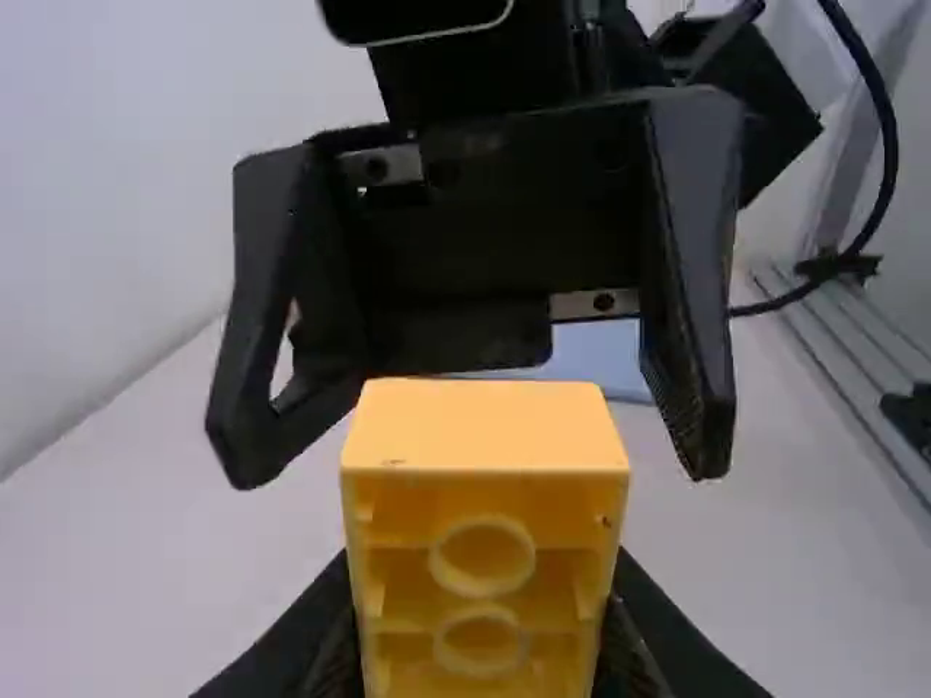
Question: Measure the gap from the fingertips to the yellow block near (483, 495). Give it in m.
Answer: 0.035 m

